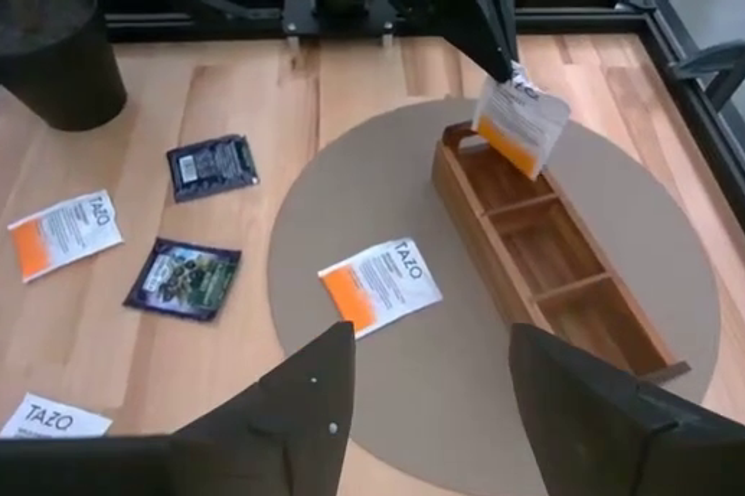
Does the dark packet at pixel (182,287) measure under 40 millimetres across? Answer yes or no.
no
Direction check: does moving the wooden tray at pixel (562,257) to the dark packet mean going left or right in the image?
left
